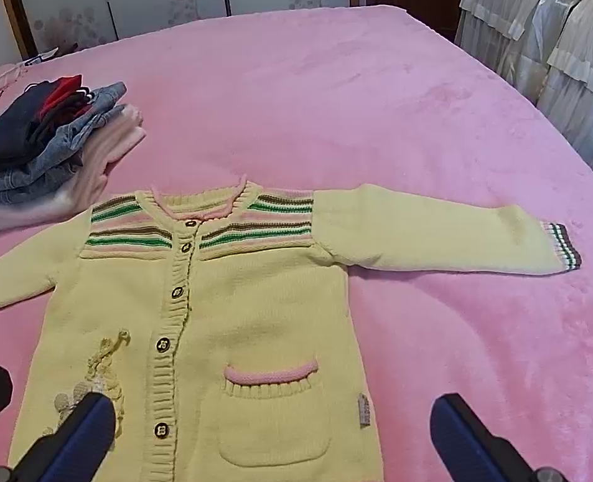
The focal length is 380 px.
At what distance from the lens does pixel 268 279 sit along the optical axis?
1.132 feet

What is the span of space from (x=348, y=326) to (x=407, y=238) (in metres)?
0.12

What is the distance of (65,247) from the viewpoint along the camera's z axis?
1.272 feet

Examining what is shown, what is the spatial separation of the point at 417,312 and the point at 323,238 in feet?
0.38

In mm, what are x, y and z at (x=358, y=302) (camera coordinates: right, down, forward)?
(54, 54, 328)

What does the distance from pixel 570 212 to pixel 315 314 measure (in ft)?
1.21

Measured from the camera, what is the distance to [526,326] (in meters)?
0.30

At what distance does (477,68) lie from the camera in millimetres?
750

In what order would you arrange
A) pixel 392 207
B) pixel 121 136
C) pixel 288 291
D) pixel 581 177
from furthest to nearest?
pixel 121 136, pixel 581 177, pixel 392 207, pixel 288 291

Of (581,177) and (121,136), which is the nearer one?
(581,177)

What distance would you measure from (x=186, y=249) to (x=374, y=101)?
1.383 ft

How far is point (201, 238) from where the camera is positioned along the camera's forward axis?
1.298 ft

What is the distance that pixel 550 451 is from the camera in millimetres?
210

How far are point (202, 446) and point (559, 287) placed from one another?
36.7 cm

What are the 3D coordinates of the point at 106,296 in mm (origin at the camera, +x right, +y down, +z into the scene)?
(-185, 51, 336)

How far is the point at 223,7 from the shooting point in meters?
1.81

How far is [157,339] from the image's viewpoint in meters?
0.28

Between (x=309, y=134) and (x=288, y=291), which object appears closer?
(x=288, y=291)

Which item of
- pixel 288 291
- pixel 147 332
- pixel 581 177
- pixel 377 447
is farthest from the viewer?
pixel 581 177

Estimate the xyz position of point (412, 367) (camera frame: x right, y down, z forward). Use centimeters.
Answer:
(9.3, 9.8, 28.0)

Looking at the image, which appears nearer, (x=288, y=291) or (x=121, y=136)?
(x=288, y=291)

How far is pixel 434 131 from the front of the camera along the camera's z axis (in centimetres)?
53.1

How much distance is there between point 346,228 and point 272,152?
188 millimetres
